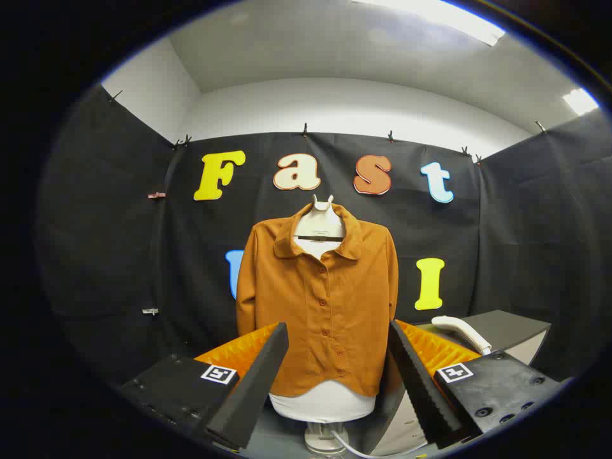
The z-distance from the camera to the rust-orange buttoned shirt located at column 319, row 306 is 48.7 cm.
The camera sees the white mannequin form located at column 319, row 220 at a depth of 56.6 cm.
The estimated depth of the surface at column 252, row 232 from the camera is 56.2 cm.
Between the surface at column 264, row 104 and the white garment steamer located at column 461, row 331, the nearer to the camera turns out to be the white garment steamer located at column 461, row 331.
